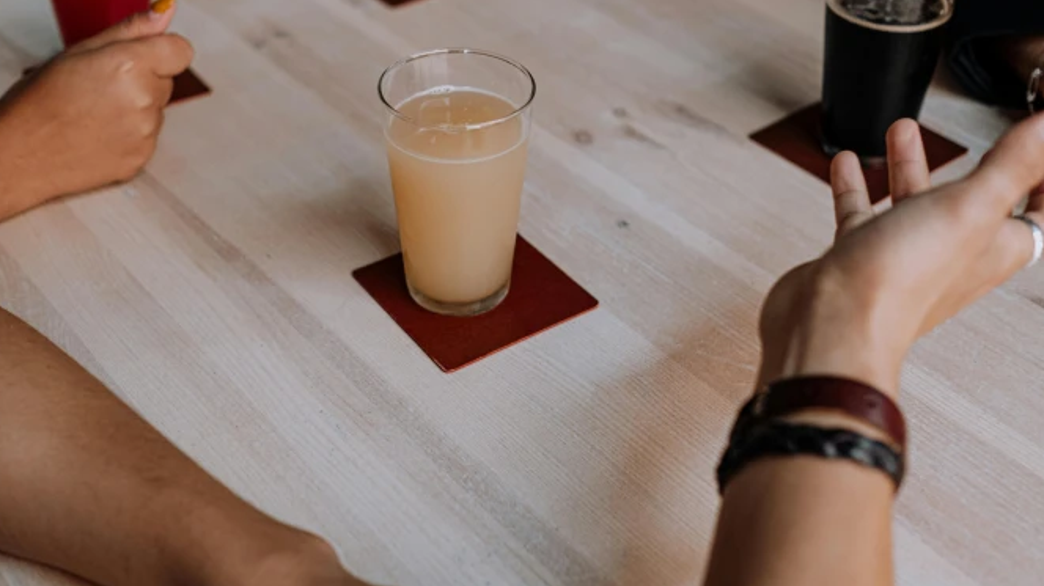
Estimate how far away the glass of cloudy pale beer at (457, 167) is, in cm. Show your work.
Edges: (457, 49), (457, 315)
Physical size: about 20.0 cm
Apparent size = 315 - 49 = 266 px
Focal length: about 1160 px
Depth = focal length * physical size / apparent size = 1160 * 20.0 / 266 = 87.2 cm
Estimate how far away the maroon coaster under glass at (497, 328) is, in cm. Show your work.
Edges: (352, 272), (597, 304)
Physical size: about 19.2 cm
Apparent size = sqrt((597 - 352)^2 + (304 - 272)^2) = 247 px
Depth = focal length * physical size / apparent size = 1160 * 19.2 / 247 = 90.2 cm
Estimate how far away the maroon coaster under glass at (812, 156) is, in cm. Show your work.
Edges: (750, 136), (967, 151)
Physical size: about 20.2 cm
Apparent size = sqrt((967 - 750)^2 + (151 - 136)^2) = 218 px
Depth = focal length * physical size / apparent size = 1160 * 20.2 / 218 = 107.5 cm
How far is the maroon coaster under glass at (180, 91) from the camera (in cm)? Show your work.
Edges: (21, 76), (202, 79)
Physical size: about 18.7 cm
Apparent size = sqrt((202 - 21)^2 + (79 - 76)^2) = 181 px
Depth = focal length * physical size / apparent size = 1160 * 18.7 / 181 = 119.8 cm
